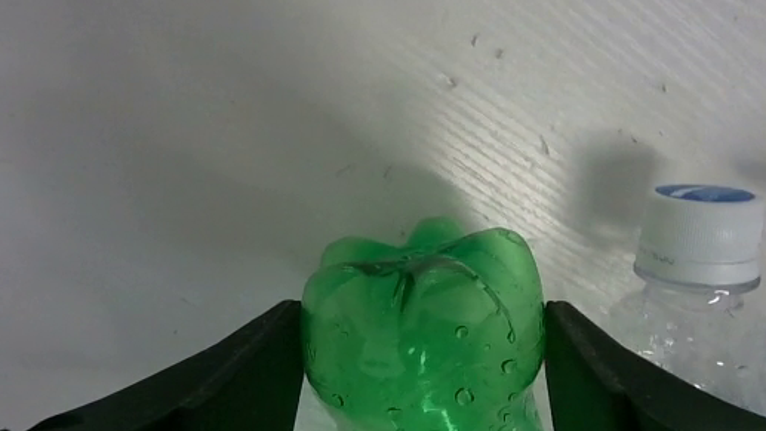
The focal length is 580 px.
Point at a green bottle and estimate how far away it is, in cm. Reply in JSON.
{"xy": [423, 331], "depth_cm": 12.4}
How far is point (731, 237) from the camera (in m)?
0.143
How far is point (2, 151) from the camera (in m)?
0.142
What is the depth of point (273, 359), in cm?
12.1
